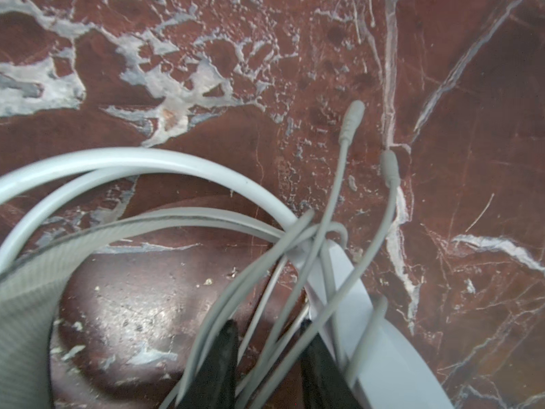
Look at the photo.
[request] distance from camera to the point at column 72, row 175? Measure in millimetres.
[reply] 109 mm
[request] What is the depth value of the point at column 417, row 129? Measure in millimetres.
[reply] 152 mm
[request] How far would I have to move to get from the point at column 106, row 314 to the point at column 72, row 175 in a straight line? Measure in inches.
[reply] 2.8 in
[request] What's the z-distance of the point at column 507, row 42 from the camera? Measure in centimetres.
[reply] 15.8 cm
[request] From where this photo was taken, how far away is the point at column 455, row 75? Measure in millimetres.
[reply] 153 mm
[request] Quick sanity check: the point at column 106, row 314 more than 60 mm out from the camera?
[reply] Yes
